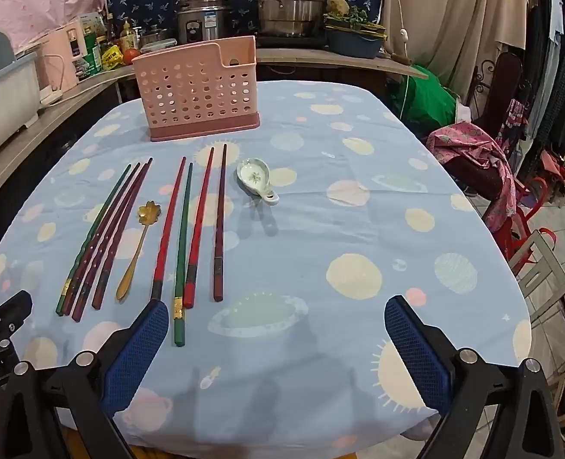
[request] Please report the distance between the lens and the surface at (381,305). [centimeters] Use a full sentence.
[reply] The range from the camera to the surface at (381,305) is 19.7 centimeters.
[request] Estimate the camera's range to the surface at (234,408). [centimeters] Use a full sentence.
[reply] The distance between the lens and the surface at (234,408) is 14.4 centimeters.
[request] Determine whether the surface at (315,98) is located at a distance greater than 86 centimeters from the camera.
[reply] No
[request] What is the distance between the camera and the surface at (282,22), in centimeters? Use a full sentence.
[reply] The distance from the camera to the surface at (282,22) is 79.2 centimeters.
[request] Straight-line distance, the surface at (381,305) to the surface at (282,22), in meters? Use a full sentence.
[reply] Measured point to point, the surface at (381,305) and the surface at (282,22) are 1.040 meters apart.
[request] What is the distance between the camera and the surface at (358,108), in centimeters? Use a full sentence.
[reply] Measured from the camera, the surface at (358,108) is 47.4 centimeters away.
